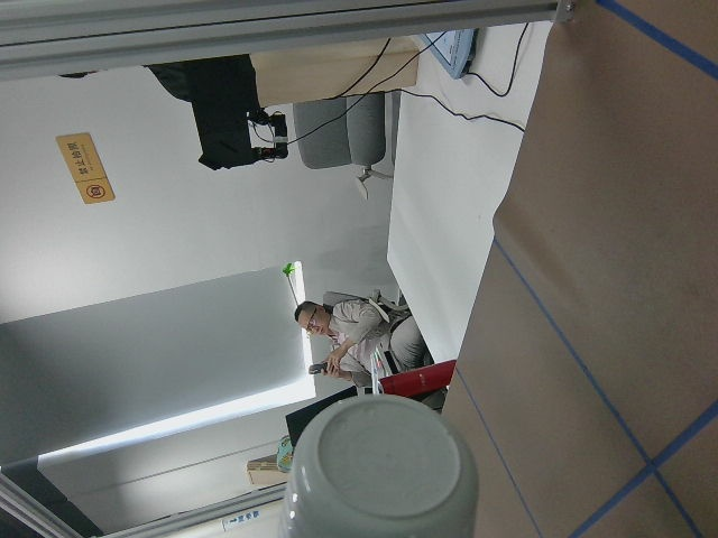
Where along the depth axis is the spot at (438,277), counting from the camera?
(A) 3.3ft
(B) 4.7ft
B
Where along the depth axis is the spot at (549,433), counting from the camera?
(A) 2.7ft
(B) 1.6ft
A
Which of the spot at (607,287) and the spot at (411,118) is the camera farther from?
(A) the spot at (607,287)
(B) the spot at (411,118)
B
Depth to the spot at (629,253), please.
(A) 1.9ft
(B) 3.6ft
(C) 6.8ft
A
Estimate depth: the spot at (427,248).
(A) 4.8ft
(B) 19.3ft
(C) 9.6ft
A
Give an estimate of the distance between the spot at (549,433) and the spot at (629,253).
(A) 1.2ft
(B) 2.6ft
A
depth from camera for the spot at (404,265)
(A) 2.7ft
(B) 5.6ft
B
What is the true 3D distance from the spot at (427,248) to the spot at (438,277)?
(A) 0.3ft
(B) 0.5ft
A
